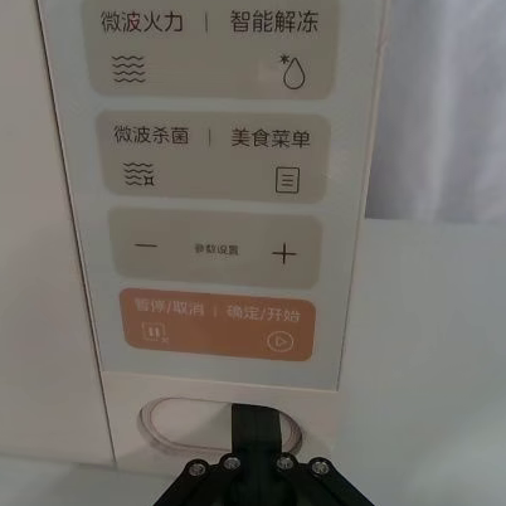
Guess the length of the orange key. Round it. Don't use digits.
Six centimetres
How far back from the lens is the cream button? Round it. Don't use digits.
Seventeen centimetres
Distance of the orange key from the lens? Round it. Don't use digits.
Fifteen centimetres
